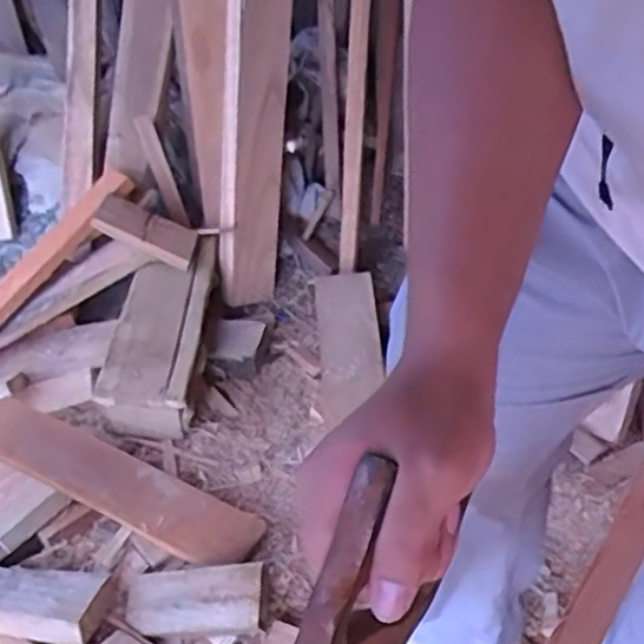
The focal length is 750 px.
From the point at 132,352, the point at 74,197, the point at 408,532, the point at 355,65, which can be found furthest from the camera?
the point at 74,197

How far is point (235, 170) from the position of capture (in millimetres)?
1583

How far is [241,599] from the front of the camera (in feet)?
3.509

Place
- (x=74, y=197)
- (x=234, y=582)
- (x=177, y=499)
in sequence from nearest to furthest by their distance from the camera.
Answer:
1. (x=234, y=582)
2. (x=177, y=499)
3. (x=74, y=197)

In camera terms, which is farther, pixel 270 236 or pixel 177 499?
pixel 270 236

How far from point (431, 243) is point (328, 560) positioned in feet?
0.546

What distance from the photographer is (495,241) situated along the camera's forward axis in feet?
1.252

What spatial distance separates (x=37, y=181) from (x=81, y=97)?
231mm

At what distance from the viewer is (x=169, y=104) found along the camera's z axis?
1.810 meters

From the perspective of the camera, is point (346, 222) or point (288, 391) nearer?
point (288, 391)

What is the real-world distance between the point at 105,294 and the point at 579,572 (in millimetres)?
1119

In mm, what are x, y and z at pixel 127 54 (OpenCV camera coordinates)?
(-431, -576, 1734)

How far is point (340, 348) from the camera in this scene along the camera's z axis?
1.453m

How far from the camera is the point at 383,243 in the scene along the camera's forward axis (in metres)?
1.744

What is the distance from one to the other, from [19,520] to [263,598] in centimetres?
48.4

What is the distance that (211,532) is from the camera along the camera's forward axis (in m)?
1.209

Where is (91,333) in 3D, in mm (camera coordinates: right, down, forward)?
(-498, 30, 1610)

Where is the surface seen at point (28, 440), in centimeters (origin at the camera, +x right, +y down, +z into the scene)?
(-53.0, 21.7, 132.0)

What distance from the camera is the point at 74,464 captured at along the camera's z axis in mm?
1265

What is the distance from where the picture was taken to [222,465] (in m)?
1.341

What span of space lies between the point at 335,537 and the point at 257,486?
3.330 ft

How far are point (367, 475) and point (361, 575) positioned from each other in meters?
0.043

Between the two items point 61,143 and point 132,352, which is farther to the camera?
point 61,143
